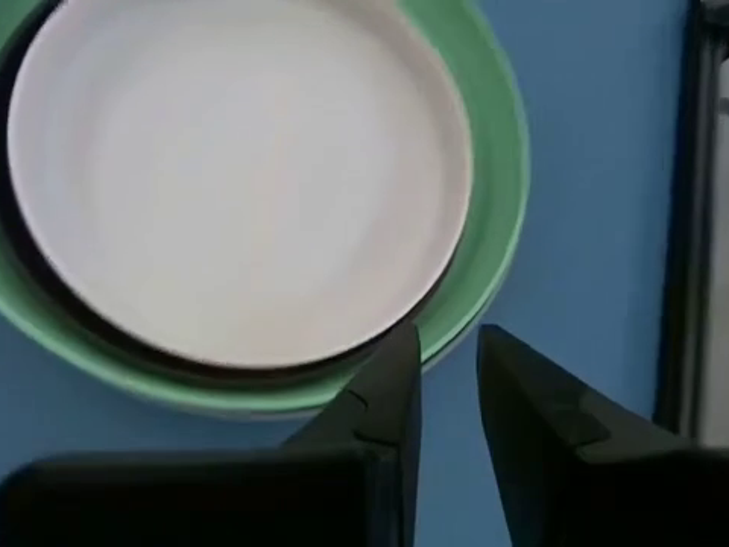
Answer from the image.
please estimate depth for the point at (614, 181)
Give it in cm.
31.5 cm
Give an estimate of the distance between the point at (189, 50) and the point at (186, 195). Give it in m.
0.067 m
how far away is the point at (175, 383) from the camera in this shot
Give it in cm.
19.0 cm
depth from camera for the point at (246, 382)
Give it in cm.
19.9 cm
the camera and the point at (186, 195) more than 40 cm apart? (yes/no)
No
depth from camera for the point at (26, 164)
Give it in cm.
19.2 cm
